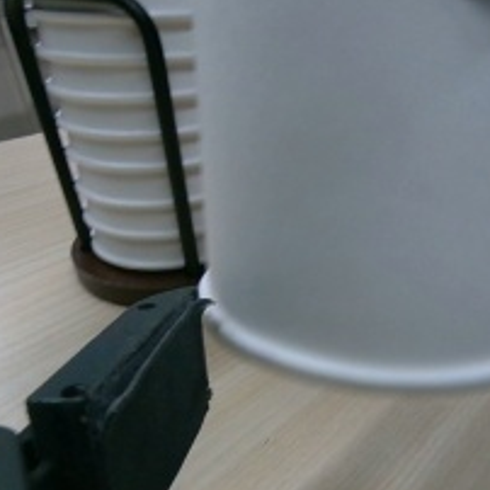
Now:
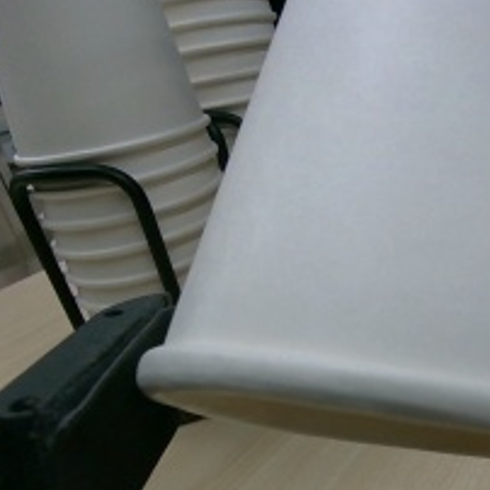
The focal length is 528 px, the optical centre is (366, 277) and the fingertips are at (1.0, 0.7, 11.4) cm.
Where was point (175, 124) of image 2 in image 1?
out of view
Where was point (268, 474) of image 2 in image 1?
[243, 375]
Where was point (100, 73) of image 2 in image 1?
out of view
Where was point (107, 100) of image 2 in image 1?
out of view
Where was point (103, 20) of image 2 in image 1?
out of view
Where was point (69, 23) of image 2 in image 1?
out of view
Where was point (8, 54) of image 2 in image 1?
out of view
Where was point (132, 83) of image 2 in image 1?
out of view
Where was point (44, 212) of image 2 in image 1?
[42, 38]
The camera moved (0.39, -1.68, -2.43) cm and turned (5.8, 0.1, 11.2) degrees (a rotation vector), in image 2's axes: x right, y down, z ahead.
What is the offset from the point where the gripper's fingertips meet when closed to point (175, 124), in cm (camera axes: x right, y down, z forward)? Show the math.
Match in image 1: out of view, so can't triangulate
Depth ≈ 23.0 cm
Right of the camera = (x − centre x) × depth / focal length = (175 − 366) × 23.0 / 528 = -8.3 cm
Down from the camera = (y − centre y) × depth / focal length = (124 − 277) × 23.0 / 528 = -6.7 cm
Offset = (right, down, depth) − fingertips = (-8.3, -6.7, 23.0) − (1.0, 0.7, 11.4) = (-9.3, -7.4, 11.6) cm
Between the fingers? no
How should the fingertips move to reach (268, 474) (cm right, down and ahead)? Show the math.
Match in image 1: (243, 375)
Lens distortion: small
With the camera's turn undone = (243, 375) rotated by (-5.8, -0.1, -11.2) degrees = (266, 454)
Parallax in y = 454 − 474 = -20 px
Pixels from centre = 454 − 277 = 177 px
Depth = (focal length × move down − pixels from centre × move ahead) / parallax = (528 × (-1.68) − 177 × (-2.43)) / (-20) = (-887.04 − (-430.11)) / (-20) = -456.93 / (-20) = 22.8 cm
Right of the camera = (x − centre x) × depth / focal length = (268 − 366) × 22.8 / 528 = -4.2 cm
Down from the camera = (y − centre y) × depth / focal length = (474 − 277) × 22.8 / 528 = 8.5 cm
Offset = (right, down, depth) − fingertips = (-4.2, 8.5, 22.8) − (1.0, 0.7, 11.4) = (-5.2, 7.8, 11.4) cm
Between the fingers? no
